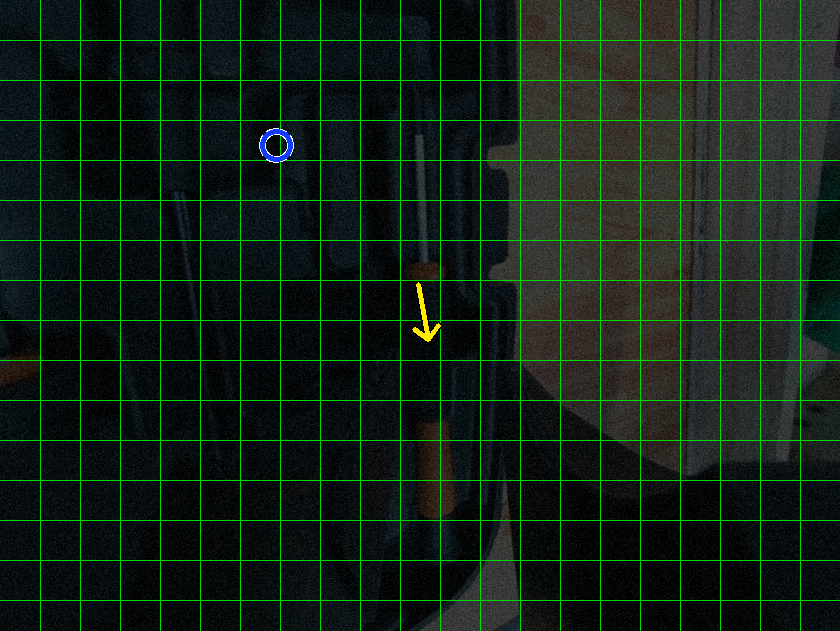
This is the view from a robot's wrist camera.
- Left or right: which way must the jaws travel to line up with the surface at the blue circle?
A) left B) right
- A
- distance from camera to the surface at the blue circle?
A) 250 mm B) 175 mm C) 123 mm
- C
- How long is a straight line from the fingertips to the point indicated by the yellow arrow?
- 10 mm
